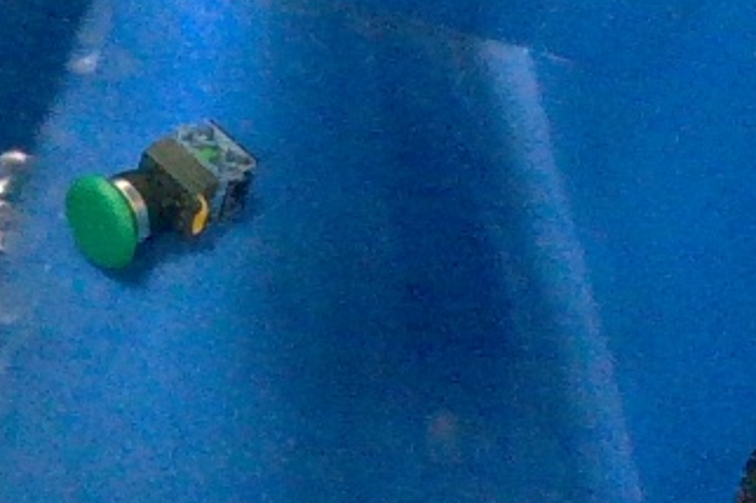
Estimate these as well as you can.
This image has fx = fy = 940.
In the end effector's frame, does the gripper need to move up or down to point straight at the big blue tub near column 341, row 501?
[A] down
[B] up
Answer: A
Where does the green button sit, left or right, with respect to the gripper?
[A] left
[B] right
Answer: A
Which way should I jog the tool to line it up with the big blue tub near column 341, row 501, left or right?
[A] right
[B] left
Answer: A
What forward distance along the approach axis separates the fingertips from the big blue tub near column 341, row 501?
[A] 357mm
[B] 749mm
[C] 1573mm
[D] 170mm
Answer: D
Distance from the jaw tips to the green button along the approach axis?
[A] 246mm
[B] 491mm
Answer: A
